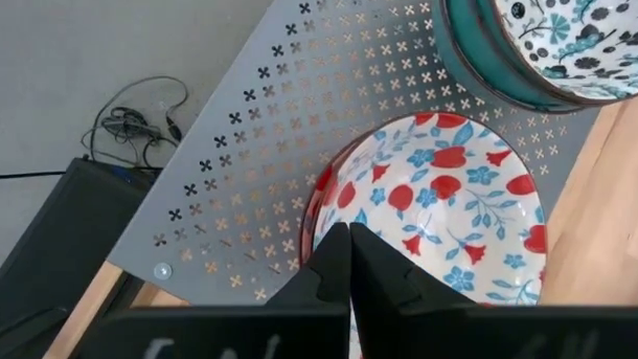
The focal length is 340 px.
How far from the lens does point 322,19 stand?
0.207m

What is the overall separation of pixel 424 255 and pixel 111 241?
633 millimetres

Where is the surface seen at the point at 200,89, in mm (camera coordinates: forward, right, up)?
(1141, -401, 303)

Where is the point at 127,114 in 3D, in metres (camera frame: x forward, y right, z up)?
(1.082, -0.617, 0.208)

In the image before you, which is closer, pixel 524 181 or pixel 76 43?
pixel 524 181

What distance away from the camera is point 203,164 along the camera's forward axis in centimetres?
19.1

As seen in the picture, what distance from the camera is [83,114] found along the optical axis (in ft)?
3.536

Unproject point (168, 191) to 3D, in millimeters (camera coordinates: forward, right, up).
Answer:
(187, -83, -6)

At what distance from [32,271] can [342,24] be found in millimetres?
714

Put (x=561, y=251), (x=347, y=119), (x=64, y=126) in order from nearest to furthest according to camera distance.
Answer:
(x=347, y=119)
(x=561, y=251)
(x=64, y=126)

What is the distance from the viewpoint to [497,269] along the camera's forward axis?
170 mm

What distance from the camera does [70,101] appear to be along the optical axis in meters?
1.073

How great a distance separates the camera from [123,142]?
1094 mm

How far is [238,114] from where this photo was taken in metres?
0.196

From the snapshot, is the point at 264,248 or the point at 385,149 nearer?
the point at 385,149

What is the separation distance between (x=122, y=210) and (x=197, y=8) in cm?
82.2

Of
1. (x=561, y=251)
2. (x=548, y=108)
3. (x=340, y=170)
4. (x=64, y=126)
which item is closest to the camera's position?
(x=340, y=170)

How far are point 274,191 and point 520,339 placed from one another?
0.170m

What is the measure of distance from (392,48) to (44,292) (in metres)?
0.731

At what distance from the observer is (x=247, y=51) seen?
198 millimetres

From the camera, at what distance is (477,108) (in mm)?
225

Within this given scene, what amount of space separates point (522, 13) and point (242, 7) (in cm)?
116.8

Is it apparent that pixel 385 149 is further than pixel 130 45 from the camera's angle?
No
